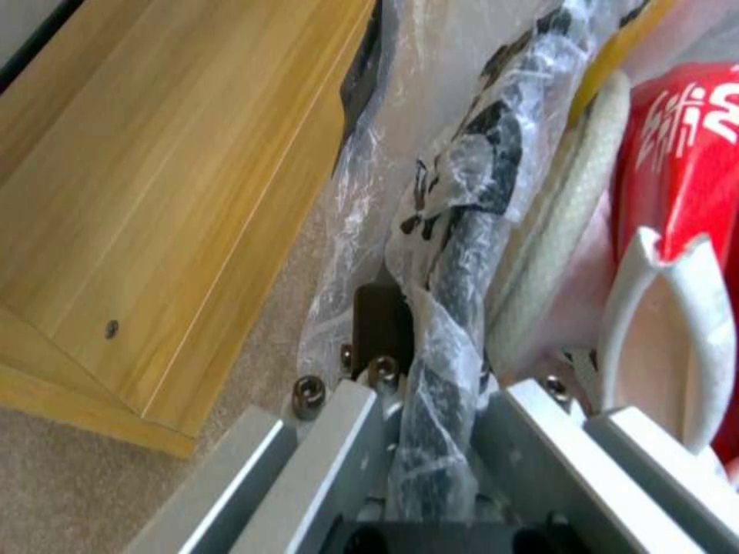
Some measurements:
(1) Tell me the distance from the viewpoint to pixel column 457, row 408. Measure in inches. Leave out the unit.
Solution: 3.5
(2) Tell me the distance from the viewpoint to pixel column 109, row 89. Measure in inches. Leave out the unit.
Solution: 17.7
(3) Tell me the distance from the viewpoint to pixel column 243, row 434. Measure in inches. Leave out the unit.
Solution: 3.4
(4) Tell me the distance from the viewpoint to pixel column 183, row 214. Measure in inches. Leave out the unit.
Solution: 14.7
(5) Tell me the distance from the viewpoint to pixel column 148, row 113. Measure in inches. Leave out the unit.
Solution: 16.8
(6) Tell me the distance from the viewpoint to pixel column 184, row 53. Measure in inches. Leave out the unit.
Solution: 18.0
